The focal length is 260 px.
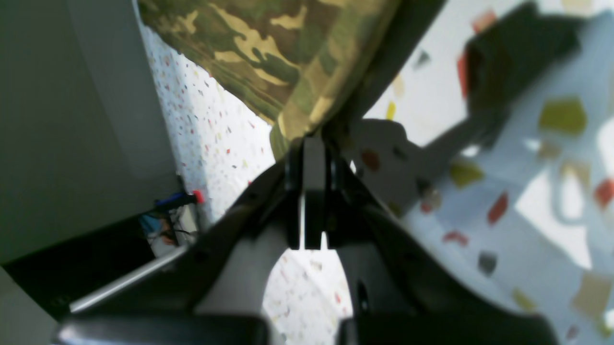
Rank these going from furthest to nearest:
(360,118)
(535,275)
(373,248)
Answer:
(360,118) → (535,275) → (373,248)

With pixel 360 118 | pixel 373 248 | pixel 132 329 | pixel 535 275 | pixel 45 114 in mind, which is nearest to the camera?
pixel 132 329

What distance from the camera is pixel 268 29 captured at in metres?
0.179

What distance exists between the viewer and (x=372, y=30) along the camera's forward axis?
0.360 feet

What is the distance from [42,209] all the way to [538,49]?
29.74 inches

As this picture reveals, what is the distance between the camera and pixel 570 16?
7.0 centimetres

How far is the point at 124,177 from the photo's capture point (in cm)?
59.1

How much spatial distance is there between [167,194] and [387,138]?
2.261ft

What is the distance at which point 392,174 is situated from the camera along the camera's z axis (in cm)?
14.0

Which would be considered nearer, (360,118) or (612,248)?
(612,248)

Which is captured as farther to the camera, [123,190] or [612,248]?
[123,190]

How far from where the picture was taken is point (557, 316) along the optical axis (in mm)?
99

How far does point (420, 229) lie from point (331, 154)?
69 mm

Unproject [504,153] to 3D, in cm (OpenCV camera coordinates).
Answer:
(7.1, -0.8, 9.5)

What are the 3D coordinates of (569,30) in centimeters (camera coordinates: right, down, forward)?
(7.2, -4.1, 7.2)

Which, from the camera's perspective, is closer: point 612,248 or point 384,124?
point 612,248

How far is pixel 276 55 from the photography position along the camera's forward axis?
0.184 metres

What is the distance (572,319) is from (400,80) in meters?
0.115

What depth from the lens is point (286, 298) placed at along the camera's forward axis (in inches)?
14.08

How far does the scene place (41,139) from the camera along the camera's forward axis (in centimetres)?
46.7

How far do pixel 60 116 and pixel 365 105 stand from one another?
597 millimetres

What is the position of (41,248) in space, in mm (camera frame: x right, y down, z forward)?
(-573, 157, 541)

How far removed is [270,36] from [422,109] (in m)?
0.122
